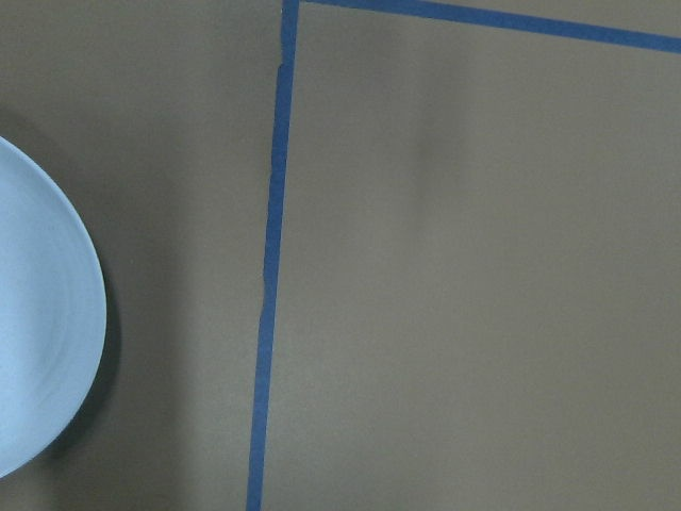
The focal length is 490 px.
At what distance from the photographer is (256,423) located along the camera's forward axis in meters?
0.334

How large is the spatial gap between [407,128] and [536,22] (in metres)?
0.112

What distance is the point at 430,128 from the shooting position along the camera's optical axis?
0.326 metres

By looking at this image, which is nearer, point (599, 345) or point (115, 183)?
point (115, 183)

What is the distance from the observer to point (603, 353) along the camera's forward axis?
0.361m

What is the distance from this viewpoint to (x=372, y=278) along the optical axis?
1.092 feet

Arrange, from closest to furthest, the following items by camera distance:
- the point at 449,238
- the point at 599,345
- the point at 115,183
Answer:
the point at 115,183
the point at 449,238
the point at 599,345

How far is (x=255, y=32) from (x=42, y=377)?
0.254m

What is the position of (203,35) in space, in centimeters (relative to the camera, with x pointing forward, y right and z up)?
(30.1, -8.5, 13.4)

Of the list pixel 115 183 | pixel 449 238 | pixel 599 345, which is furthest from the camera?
pixel 599 345

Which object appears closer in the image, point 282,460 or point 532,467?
point 282,460

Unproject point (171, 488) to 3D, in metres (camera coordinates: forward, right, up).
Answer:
(0.332, -0.115, -0.158)

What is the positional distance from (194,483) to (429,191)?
25.4 centimetres

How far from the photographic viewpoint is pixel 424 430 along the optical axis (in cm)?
35.1

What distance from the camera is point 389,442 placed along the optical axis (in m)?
0.348

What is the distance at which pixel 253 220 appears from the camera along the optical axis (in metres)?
0.318

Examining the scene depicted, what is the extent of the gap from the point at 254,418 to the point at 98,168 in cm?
19.1

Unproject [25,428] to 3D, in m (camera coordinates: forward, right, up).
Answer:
(0.301, -0.195, -0.107)

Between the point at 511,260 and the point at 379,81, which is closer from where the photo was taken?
the point at 379,81

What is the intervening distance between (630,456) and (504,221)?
210 mm

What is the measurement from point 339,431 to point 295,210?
157 millimetres

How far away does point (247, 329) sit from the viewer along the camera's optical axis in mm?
326

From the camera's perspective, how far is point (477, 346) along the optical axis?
0.348 m
